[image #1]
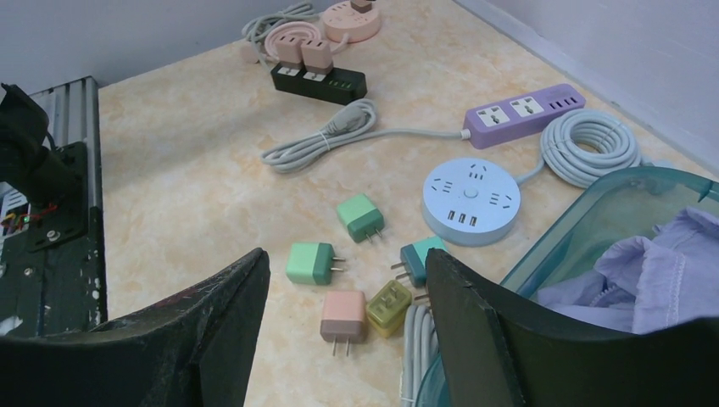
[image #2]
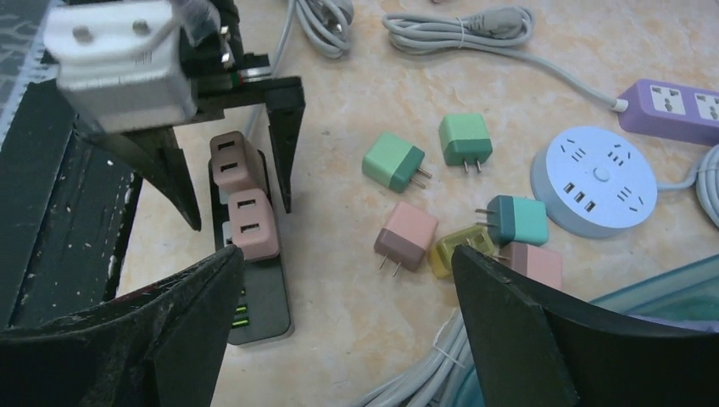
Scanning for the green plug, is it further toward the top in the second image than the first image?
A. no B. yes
B
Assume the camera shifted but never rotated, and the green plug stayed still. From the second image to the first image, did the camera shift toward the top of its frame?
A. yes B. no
A
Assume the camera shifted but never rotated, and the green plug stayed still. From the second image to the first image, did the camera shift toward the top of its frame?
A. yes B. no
A
